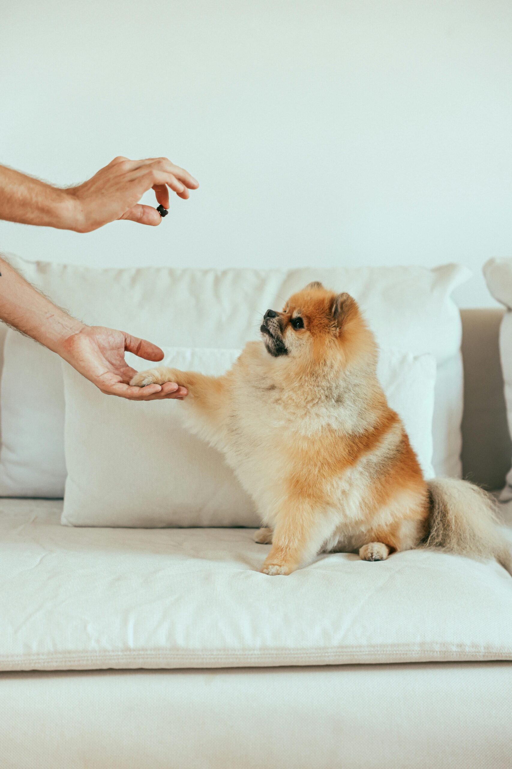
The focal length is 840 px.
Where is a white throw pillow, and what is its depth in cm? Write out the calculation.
Position in the image: (179, 461)
Endpoints: (68, 474), (431, 400)
Apparent size = √((431 − 68)² + (474 − 400)²) = 370 px
Real size ≈ 52.0 cm
Distance = focal length × real size / apparent size = 840 × 52.0 / 370 = 118.1 cm
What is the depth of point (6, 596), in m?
0.901
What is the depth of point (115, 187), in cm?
100.0
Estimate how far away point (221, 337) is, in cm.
130.9
